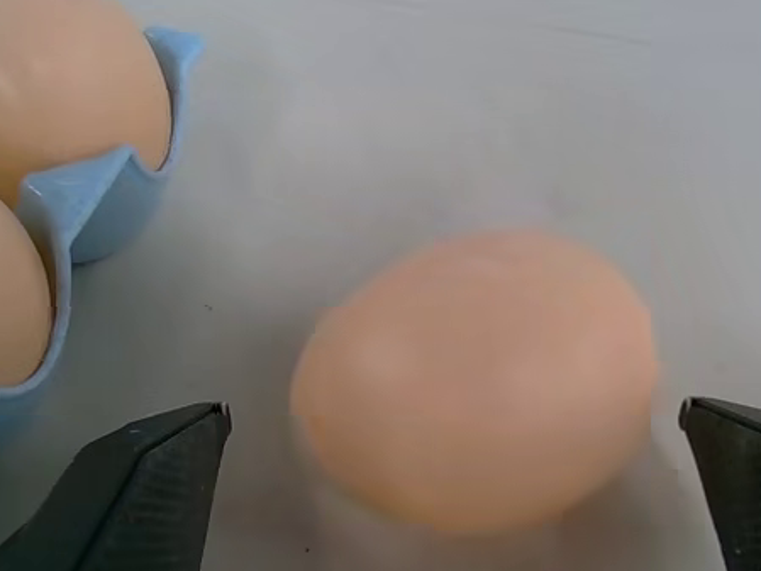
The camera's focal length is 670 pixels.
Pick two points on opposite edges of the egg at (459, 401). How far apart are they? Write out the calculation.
Actual size ~ 5.0 cm
Edge pixels: (342, 487), (626, 281)
Apparent size = sqrt((626 - 342)**2 + (487 - 281)**2) = 351 px
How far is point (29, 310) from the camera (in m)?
0.101
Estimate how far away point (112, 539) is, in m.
0.063
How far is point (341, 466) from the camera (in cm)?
9.1
